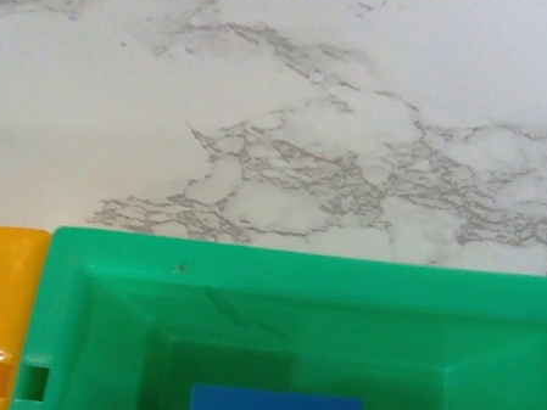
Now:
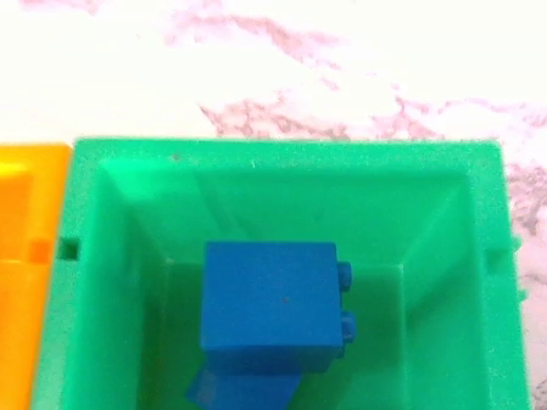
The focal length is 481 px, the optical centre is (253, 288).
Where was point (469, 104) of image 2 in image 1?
[501, 130]
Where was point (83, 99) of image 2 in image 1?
[58, 117]
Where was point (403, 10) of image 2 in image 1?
[426, 19]
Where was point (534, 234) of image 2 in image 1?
out of view
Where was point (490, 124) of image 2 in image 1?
[525, 156]
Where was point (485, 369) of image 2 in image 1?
out of view
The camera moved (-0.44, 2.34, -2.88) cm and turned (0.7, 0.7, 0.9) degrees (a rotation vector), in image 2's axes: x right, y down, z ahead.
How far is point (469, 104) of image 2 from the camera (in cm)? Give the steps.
In image 1: (501, 130)
Lens distortion: small
Corrected for the turn = (501, 130) rotated by (-0.7, -0.7, -0.9) degrees = (490, 134)
Parallax in y = 134 - 104 = 30 px
Pixels from centre = 134 - 288 = -154 px
Depth = (focal length · move down - pixels from centre · move ahead) / parallax = (481 · 2.34 - (-154) · (-2.88)) / 30 = (1125.54 - 443.52) / 30 = 682.02 / 30 = 22.7 cm
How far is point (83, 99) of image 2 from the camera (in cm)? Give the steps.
In image 1: (58, 117)
Lens distortion: small
Corrected for the turn = (58, 117) rotated by (-0.7, -0.7, -0.9) degrees = (49, 126)
Parallax in x = 49 - 83 = -34 px
Pixels from centre = 49 - 253 = -204 px
Depth = (focal length · move right - pixels from centre · move ahead) / parallax = (481 · (-0.44) - (-204) · (-2.88)) / (-34) = (-211.64 - 587.52) / (-34) = -799.16 / (-34) = 23.5 cm
